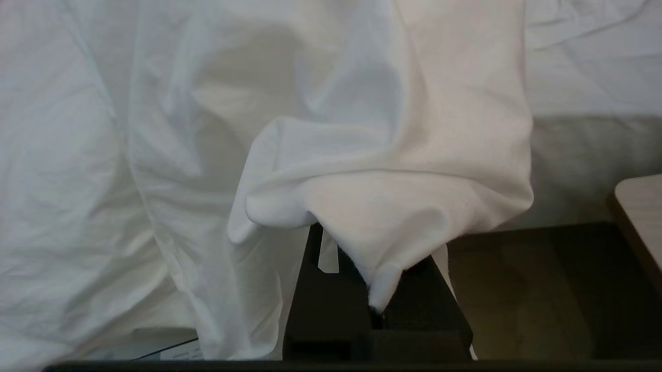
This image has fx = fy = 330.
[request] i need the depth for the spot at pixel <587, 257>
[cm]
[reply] 74.1 centimeters
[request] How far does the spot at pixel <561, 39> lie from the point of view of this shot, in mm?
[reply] 341 millimeters
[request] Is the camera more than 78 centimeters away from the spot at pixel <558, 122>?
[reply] no
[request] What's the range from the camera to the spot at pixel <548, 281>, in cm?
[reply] 74.6 centimeters
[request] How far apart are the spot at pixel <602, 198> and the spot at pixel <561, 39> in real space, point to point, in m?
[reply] 0.193 meters
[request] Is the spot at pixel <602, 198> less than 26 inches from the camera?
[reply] yes
